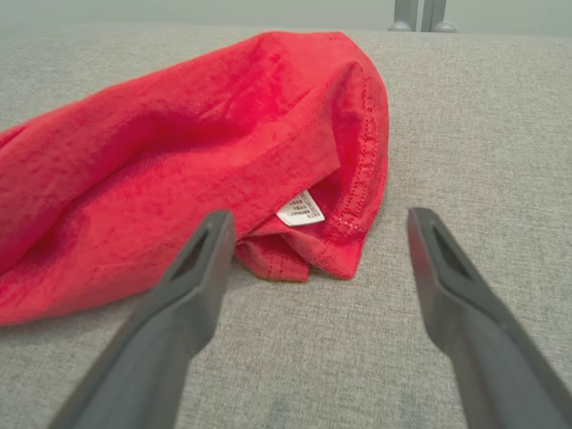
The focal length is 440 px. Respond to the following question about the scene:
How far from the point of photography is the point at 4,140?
0.568 feet

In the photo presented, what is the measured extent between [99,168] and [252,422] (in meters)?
0.117

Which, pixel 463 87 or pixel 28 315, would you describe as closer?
pixel 28 315

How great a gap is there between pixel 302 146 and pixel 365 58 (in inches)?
2.37

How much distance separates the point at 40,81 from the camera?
0.356m

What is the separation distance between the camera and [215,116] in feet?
0.627

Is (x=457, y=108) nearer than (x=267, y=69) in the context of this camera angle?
No

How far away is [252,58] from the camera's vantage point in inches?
7.77

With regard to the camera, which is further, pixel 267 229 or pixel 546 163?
pixel 546 163

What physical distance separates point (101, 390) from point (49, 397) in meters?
0.145

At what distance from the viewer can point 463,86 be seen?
29.5 centimetres

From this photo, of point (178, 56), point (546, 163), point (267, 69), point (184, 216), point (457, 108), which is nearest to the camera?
point (184, 216)

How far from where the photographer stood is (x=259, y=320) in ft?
0.623

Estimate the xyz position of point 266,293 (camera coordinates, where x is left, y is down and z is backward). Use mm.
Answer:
(8, 35, -198)

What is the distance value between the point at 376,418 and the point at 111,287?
0.117 metres

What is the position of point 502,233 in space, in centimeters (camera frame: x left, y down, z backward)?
(-10.4, 0.9, -20.5)

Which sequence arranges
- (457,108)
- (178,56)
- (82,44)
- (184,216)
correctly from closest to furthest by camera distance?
(184,216), (457,108), (178,56), (82,44)

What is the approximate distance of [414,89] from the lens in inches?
11.67

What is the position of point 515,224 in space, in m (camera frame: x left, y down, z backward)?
(-0.112, 0.005, -0.207)

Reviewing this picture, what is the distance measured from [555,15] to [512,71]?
1.401 ft

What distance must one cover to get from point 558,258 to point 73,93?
0.342 metres

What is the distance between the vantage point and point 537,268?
19.1 centimetres

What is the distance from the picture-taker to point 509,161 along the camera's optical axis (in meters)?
0.237
